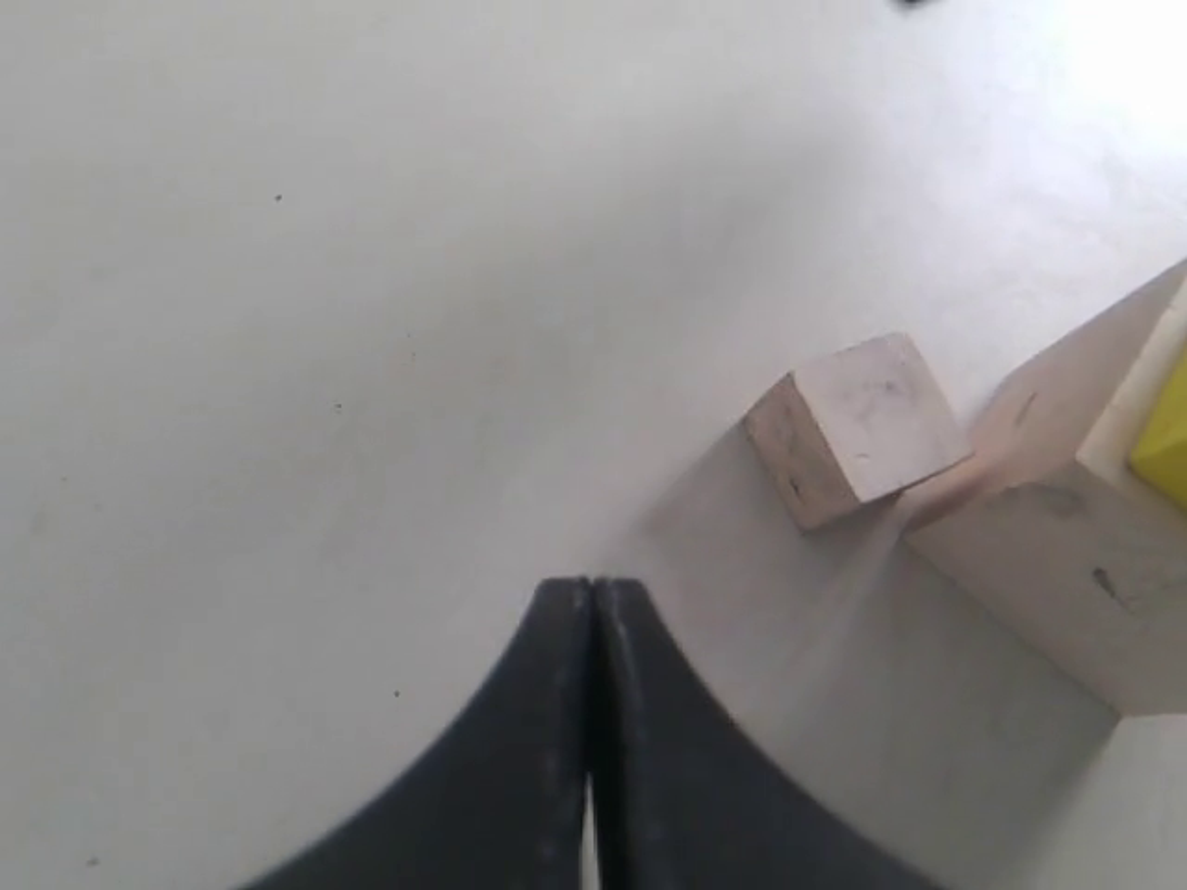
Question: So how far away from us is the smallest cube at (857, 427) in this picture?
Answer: 24.0 centimeters

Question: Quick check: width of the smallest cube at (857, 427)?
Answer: 5.2 centimeters

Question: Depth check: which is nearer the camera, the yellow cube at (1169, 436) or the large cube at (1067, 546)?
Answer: the yellow cube

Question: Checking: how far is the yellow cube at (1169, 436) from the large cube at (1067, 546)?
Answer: 4.3 centimeters

